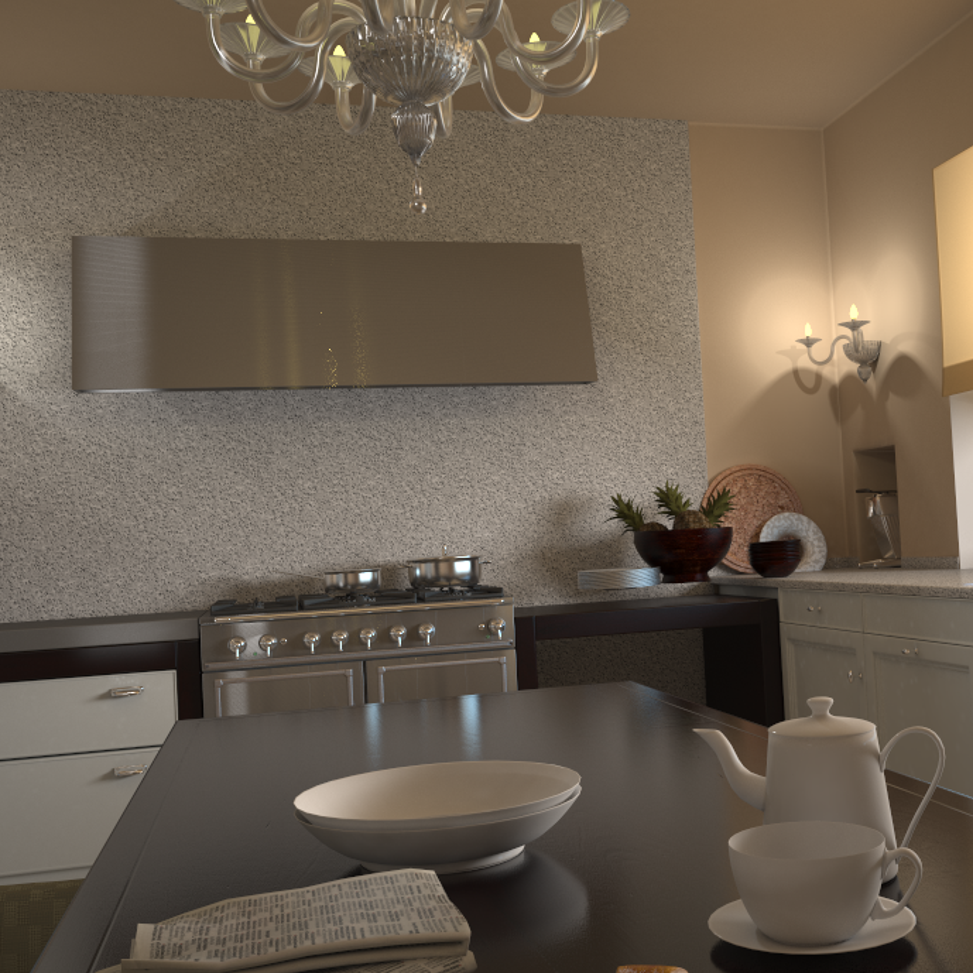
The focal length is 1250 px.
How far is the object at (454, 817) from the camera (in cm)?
125.0
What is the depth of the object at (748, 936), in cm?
93.6
